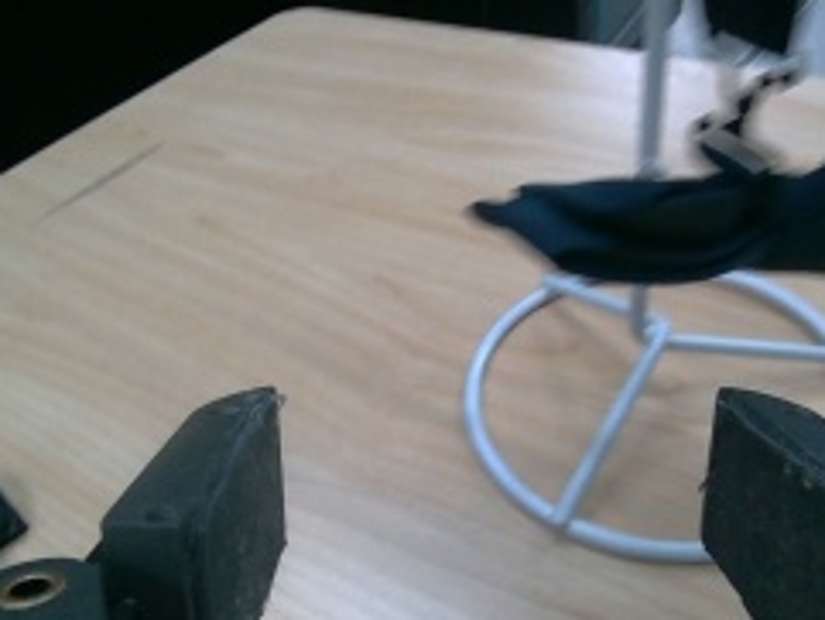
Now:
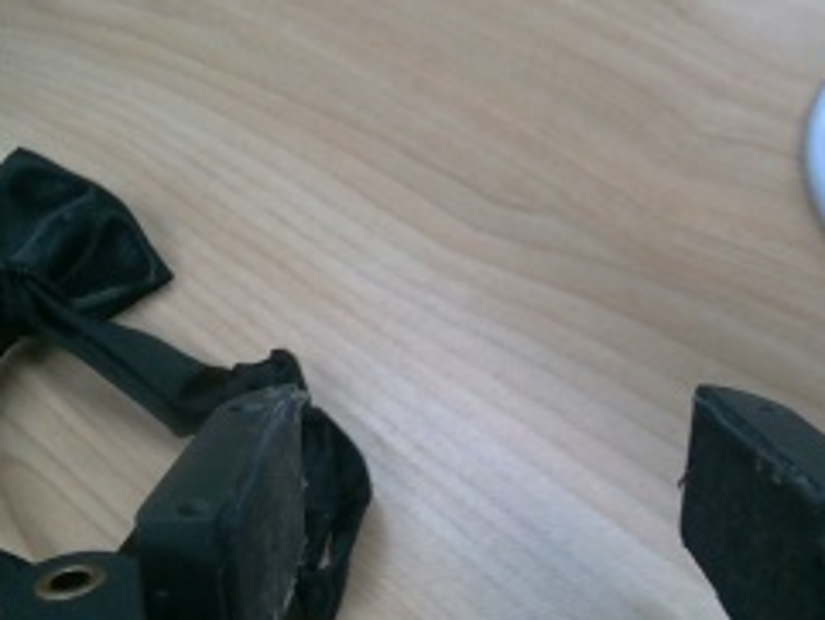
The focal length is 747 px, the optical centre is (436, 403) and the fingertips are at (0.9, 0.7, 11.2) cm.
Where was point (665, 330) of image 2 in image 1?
[367, 530]
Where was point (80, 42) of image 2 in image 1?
out of view
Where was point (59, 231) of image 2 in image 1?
out of view
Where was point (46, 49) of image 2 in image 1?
out of view
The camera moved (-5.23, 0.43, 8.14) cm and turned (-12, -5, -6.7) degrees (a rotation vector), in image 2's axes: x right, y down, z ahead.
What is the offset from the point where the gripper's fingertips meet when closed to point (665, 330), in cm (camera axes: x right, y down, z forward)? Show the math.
Same point in image 1: (367, 530)
Lens distortion: small
With the camera's turn undone = (367, 530) rotated by (12, 5, 6.7) degrees = (428, 367)
Shift in x = 428 − 665 = -237 px
Pixels from centre = 428 − 436 = -8 px
Depth = (focal length × move right − pixels from centre × move ahead) / shift = (747 × (-5.23) − (-8) × 8.14) / (-237) = (-3906.81 − (-65.12)) / (-237) = -3841.69 / (-237) = 16.2 cm
Right of the camera = (x − centre x) × depth / focal length = (665 − 436) × 16.2 / 747 = 5.0 cm
Down from the camera = (y − centre y) × depth / focal length = (330 − 403) × 16.2 / 747 = -1.6 cm
Offset = (right, down, depth) − fingertips = (5.0, -1.6, 16.2) − (0.9, 0.7, 11.2) = (4.1, -2.3, 5.0) cm
Is that point where the fingertips would close? no
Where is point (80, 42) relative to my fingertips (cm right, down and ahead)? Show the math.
Same point in image 1: out of view, so can't triangulate
Depth by eye ≈ 25.7 cm
Right of the camera ≈ -12.4 cm
Down from the camera ≈ -12.5 cm
Offset = (right, down, depth) − fingertips = (-12.4, -12.5, 25.7) − (0.9, 0.7, 11.2) = (-13.3, -13.2, 14.5) cm
Is that point where the fingertips would close? no
